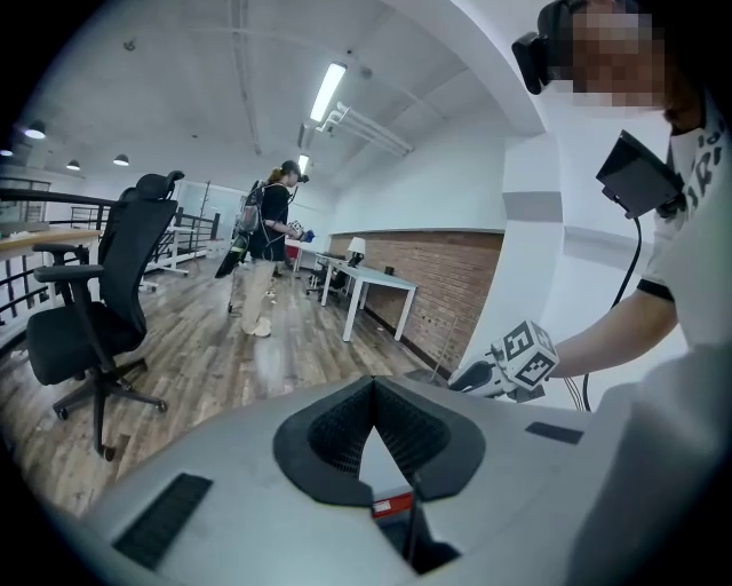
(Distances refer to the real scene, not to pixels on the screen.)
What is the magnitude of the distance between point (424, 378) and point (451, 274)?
105.5cm

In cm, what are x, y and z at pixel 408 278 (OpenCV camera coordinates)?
(50.1, -18.5, 223.1)

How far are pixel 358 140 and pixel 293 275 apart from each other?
3563mm

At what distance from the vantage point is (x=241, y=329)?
1.41 meters

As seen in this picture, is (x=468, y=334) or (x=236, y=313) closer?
(x=468, y=334)

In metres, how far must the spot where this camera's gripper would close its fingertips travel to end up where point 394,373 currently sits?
1.50

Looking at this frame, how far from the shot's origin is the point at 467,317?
1467 millimetres

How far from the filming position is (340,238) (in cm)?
486.5

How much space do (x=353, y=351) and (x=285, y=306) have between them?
125.0 cm

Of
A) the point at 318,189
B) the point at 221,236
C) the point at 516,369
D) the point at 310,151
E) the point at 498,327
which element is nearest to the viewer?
the point at 516,369

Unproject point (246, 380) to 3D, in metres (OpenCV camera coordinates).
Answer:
(-0.787, 0.558, 0.898)

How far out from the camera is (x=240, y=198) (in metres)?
4.04

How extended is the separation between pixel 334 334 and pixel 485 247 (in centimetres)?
176.3

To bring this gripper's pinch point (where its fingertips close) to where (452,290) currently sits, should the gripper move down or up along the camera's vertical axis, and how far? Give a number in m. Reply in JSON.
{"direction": "up", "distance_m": 0.080}

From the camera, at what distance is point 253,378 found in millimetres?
936

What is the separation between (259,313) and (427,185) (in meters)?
2.37

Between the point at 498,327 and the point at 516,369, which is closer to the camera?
the point at 516,369

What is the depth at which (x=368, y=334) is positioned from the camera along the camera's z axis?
84.40 inches

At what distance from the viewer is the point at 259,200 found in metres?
1.09

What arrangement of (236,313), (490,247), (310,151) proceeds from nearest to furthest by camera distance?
(490,247)
(236,313)
(310,151)

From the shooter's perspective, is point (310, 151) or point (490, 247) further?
point (310, 151)

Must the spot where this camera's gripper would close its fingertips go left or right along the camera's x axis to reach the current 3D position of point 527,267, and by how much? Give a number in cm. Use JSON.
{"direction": "right", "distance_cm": 103.6}

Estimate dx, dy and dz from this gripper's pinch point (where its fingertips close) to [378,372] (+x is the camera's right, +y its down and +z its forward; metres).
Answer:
(0.057, 0.635, 1.311)

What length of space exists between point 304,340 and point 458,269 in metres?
1.66

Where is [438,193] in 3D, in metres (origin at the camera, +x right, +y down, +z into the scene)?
(0.783, -1.139, 1.771)

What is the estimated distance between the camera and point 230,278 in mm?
2648

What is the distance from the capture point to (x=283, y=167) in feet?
3.87
